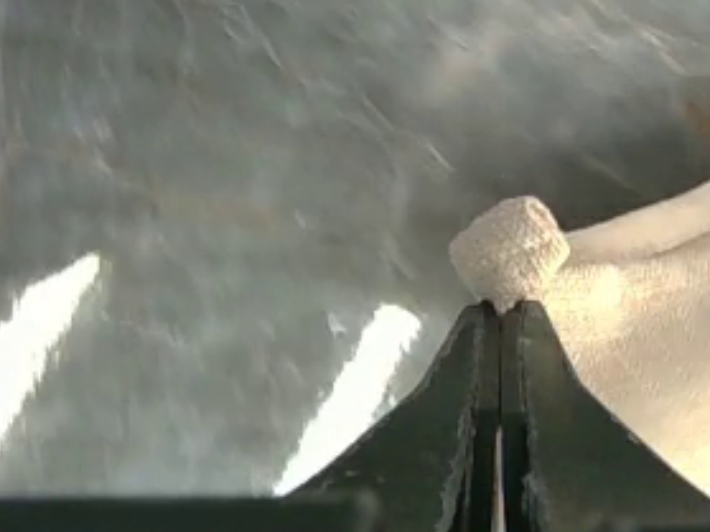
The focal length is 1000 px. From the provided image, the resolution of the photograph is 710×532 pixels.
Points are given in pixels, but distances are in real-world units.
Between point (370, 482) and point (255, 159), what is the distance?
10.7 cm

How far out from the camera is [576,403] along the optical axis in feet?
0.327

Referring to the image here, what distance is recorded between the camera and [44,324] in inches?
6.82

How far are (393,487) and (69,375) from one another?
0.354ft

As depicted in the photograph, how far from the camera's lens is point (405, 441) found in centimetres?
9.2

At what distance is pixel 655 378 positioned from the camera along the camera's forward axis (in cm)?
25.1

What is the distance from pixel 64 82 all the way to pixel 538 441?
10.4cm

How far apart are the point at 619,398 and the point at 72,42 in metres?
0.154

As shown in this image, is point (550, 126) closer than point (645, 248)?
Yes

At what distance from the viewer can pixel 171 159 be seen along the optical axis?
17.5 centimetres

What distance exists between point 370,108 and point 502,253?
0.065 m

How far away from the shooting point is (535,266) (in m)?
0.136

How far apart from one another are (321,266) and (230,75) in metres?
0.042

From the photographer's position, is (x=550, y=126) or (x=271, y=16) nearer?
(x=271, y=16)

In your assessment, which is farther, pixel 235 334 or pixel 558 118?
pixel 558 118

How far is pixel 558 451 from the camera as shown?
88 millimetres

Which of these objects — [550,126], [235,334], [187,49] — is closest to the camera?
[187,49]

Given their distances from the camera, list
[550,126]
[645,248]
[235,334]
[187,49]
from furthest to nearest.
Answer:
[645,248], [550,126], [235,334], [187,49]

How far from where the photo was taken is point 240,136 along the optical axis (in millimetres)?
179

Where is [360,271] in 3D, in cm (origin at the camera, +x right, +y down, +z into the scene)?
(0.1, 0.1, 20.1)

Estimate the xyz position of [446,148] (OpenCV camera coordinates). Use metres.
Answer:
(0.019, -0.024, 0.203)

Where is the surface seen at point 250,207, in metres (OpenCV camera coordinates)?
(-0.018, -0.011, 0.185)

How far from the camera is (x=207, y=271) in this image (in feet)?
0.606
